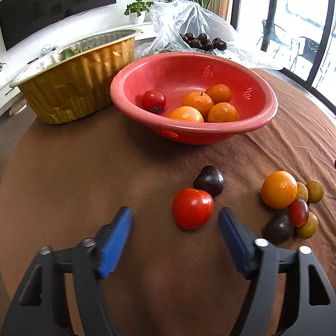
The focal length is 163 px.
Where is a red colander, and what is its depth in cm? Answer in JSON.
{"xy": [261, 123], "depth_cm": 12.1}
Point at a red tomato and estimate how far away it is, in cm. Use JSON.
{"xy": [192, 207], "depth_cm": 11.3}
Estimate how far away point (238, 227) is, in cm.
8.4
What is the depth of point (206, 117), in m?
0.185
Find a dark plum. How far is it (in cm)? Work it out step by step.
Pixel: (209, 180)
Edge pixels: (198, 174), (224, 187)
Size in pixels = √((224 - 198)² + (187 - 174)²) = 29 px
Physical size ≈ 2.5 cm
Depth = focal length × physical size / size in pixels = 163 × 2.5 / 29 = 14.1 cm
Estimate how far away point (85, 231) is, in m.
0.124
